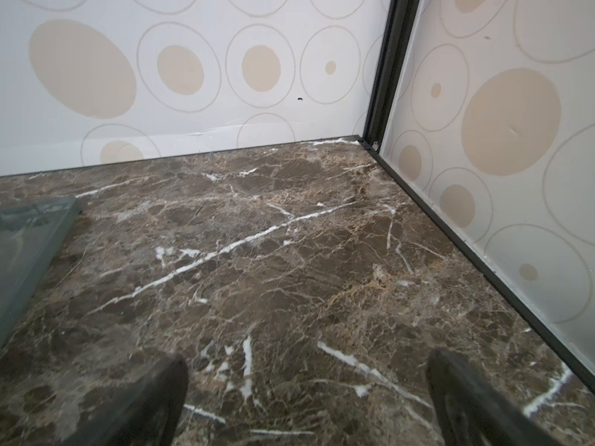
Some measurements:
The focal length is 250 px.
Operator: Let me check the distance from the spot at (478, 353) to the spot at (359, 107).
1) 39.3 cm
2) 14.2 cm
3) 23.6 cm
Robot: 1
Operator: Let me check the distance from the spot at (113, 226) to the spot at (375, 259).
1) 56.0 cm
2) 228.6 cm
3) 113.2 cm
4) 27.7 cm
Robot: 4
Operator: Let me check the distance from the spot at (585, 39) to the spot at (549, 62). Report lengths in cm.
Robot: 2.5 cm.
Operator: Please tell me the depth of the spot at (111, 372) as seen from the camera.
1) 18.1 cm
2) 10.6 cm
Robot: 1
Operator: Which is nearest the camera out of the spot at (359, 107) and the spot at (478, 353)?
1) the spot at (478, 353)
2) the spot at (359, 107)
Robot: 1
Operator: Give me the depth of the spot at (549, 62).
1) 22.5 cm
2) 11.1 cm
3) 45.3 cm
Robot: 1
